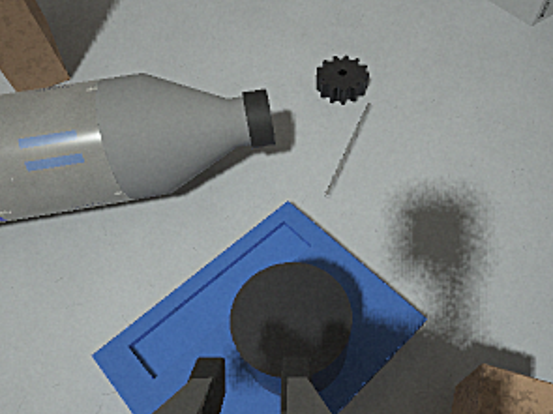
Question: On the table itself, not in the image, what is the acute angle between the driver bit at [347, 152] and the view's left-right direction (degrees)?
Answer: 66

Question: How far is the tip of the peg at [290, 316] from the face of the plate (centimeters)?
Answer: 3.5

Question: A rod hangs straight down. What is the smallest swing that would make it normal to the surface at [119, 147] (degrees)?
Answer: 51

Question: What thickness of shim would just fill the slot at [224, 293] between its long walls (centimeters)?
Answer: 2.1

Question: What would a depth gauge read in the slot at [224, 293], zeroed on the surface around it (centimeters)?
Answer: 0.4

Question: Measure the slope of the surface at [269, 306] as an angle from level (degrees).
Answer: 0

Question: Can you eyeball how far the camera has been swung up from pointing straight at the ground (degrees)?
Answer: 35

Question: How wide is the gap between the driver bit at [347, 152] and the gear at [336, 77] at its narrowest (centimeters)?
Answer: 0.7

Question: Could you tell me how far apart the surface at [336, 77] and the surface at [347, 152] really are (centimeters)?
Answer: 5.8

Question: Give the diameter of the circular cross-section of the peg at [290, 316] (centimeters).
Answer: 4.8

